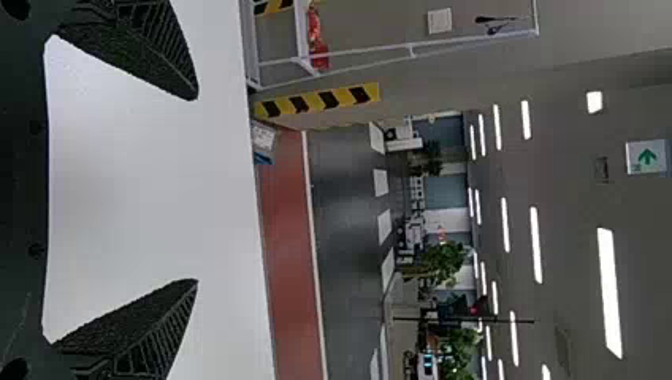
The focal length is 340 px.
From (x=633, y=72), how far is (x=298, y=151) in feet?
7.970

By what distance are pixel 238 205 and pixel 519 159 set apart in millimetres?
7103

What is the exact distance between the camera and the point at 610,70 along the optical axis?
6.061ft

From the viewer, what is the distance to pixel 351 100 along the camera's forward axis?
2.054 metres

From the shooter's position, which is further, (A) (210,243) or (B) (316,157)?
(B) (316,157)

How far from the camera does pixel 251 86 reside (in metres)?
2.149

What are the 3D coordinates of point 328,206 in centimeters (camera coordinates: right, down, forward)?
(-8.3, 20.5, 391.0)

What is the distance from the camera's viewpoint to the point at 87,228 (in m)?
0.252

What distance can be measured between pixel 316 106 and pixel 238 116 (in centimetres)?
171.6

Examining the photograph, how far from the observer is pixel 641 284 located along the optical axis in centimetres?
292.0

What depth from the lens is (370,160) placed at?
6.535 metres

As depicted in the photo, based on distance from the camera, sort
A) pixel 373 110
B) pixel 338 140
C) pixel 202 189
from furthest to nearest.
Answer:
pixel 338 140 → pixel 373 110 → pixel 202 189

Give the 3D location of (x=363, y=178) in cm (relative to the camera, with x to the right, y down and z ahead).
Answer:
(46.8, -17.8, 586.2)

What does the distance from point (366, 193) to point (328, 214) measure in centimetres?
225.4

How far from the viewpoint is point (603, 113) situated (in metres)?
3.303

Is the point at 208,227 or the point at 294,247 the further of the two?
the point at 294,247

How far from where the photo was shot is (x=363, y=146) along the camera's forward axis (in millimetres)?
6081

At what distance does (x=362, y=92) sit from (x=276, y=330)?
5.823 feet

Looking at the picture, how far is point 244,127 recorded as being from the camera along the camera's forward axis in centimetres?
46.5

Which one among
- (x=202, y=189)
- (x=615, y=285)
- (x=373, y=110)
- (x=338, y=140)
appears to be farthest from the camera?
(x=338, y=140)

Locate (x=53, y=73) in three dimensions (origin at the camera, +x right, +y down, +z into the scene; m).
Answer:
(-0.196, -0.080, 0.235)

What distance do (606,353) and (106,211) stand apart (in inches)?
193.35
